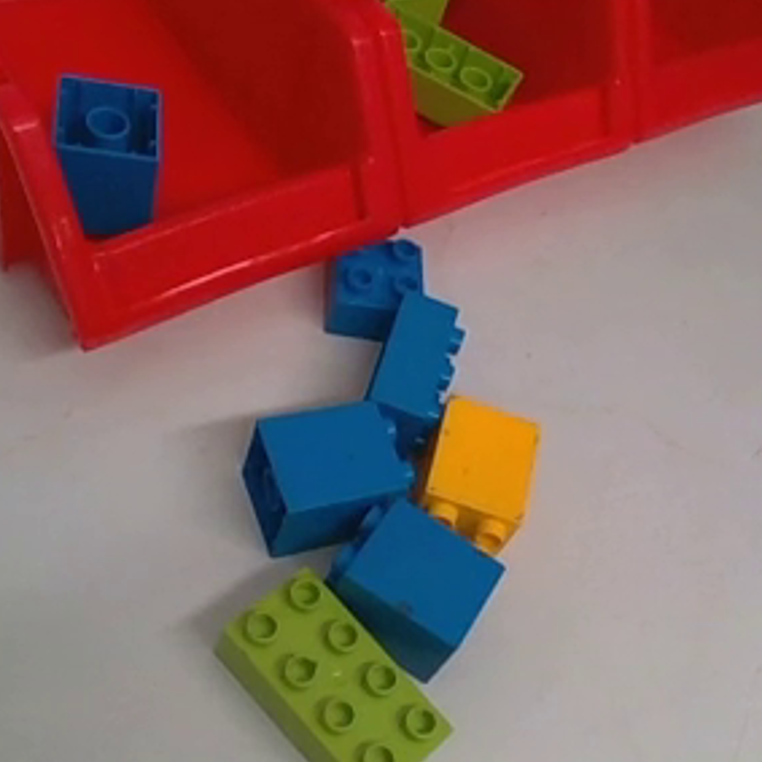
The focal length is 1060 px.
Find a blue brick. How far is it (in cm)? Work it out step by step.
Location: (413, 580)
Edges: (358, 536), (467, 629)
Apparent size = √((467 − 358)² + (629 − 536)²) = 143 px
Physical size ≈ 4.0 cm
Distance = focal length × physical size / apparent size = 1060 × 4.0 / 143 = 29.7 cm
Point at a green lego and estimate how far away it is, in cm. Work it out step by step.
Location: (343, 701)
Edges: (283, 730), (378, 646)
Apparent size = √((378 − 283)² + (730 − 646)²) = 127 px
Physical size ≈ 3.4 cm
Distance = focal length × physical size / apparent size = 1060 × 3.4 / 127 = 28.4 cm
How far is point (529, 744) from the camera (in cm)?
32.1
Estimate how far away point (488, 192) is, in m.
0.391
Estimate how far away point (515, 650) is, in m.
0.335
